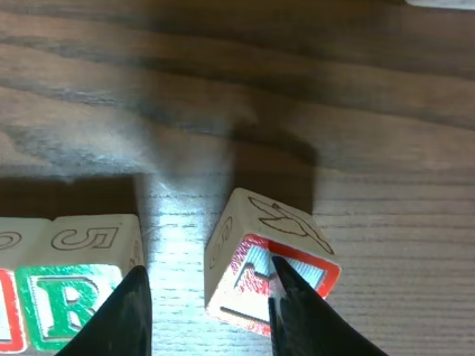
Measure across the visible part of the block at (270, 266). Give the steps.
Actual span ≈ 4.0 cm
Edge pixels: (246, 329), (293, 209)
Span in the image = √((293 − 246)² + (329 − 209)²) = 129 px
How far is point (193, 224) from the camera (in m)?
0.13
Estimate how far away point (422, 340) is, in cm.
14.2
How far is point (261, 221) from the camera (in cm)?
10.5
